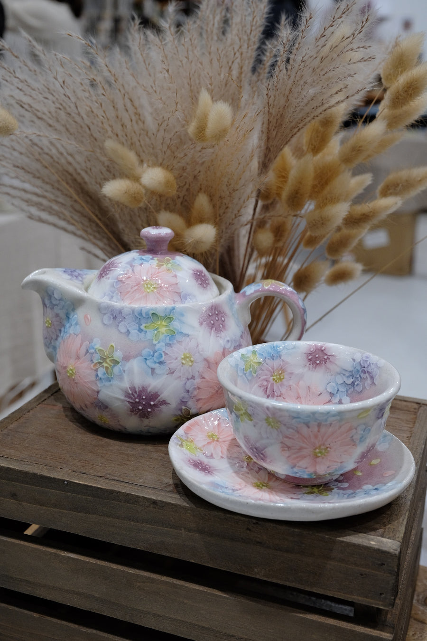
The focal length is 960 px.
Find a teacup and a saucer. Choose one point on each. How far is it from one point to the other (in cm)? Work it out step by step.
Teacup: pixel (307, 406), depth ≈ 53.3 cm
Saucer: pixel (273, 494), depth ≈ 56.0 cm
Difference across the image ≈ 5.6 cm
Depth difference = 56.0 − 53.3 = 2.7 cm
Total distance = √(difference across the image² + depth difference²) = √(5.6² + 2.7²) = 6.2 cm
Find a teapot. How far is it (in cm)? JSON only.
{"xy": [146, 334], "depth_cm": 61.9}
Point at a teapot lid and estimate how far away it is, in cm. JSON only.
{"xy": [153, 276], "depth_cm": 64.2}
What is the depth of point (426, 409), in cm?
70.5
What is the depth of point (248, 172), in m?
0.682
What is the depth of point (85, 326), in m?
0.637
